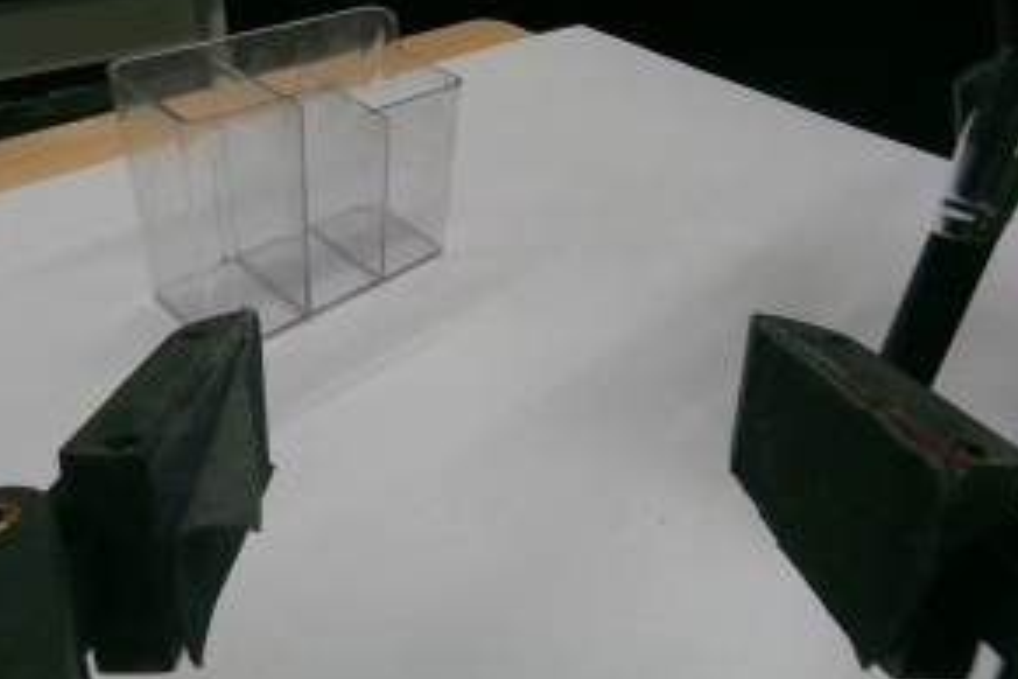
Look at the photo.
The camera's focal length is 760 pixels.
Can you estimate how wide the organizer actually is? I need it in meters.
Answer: roughly 0.134 m
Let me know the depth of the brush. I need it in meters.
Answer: roughly 0.206 m
